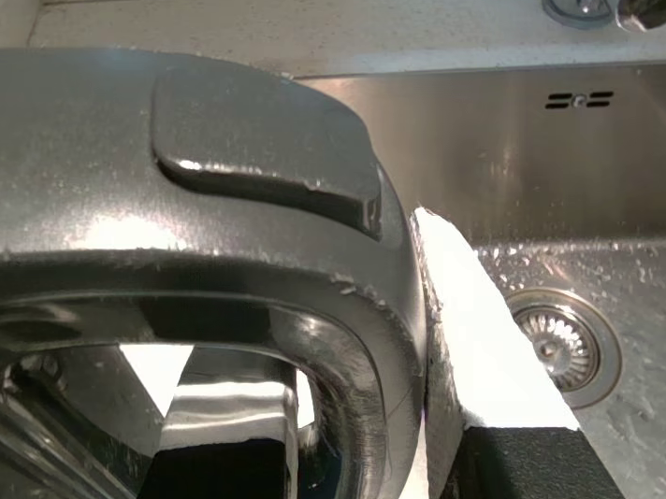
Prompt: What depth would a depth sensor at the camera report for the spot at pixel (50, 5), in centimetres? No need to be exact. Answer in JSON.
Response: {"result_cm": 45}

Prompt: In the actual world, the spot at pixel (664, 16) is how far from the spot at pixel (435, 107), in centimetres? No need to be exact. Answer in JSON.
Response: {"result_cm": 15}

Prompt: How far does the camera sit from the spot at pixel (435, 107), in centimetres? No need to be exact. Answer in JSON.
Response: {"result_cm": 46}

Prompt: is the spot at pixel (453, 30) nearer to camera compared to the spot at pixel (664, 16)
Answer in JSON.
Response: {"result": false}

